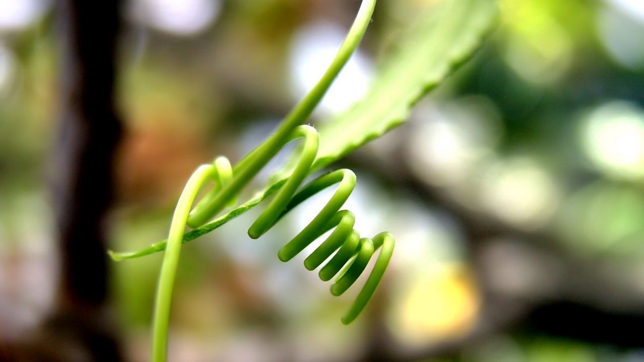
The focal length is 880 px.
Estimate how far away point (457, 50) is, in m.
0.112
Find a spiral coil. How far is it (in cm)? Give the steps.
Position in the image: (319, 224)
Endpoints: (217, 158), (383, 272)
Size in the image = sqrt((383 - 217)**2 + (272 - 158)**2) = 201 px
Physical size ~ 2.3 cm
Depth = focal length * physical size / size in the image = 880 * 2.3 / 201 = 10.1 cm
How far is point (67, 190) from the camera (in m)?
0.148
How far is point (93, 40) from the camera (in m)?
0.134
